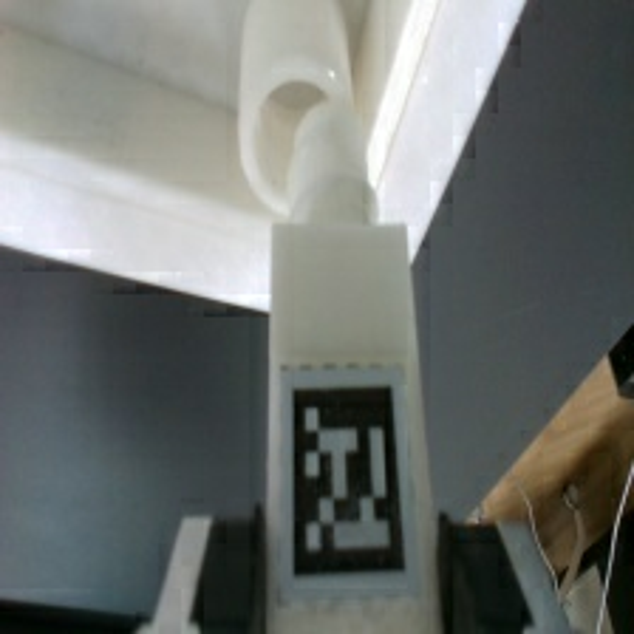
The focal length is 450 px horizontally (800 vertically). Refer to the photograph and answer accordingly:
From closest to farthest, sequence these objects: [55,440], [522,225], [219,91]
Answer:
[219,91] → [522,225] → [55,440]

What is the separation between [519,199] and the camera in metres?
0.18

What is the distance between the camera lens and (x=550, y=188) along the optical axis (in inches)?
7.23

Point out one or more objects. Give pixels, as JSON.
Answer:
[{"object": "leg", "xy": [346, 341]}]

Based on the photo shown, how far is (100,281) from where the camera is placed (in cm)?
19.0

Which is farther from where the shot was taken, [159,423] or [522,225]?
[159,423]

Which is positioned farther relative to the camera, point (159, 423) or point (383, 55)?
point (159, 423)

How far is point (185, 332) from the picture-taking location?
8.26 inches

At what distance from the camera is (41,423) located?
0.776 ft

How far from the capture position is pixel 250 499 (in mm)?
298

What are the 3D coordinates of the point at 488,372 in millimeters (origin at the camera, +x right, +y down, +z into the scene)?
(91, 19, 246)

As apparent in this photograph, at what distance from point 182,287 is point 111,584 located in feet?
0.86

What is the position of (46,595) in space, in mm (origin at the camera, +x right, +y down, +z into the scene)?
(-216, 126, 352)

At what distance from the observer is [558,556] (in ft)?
6.91

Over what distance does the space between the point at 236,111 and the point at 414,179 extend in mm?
60

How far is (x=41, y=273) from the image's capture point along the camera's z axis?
0.604ft

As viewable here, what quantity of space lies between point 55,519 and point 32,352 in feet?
0.36

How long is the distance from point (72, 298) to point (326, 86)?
13.6 centimetres
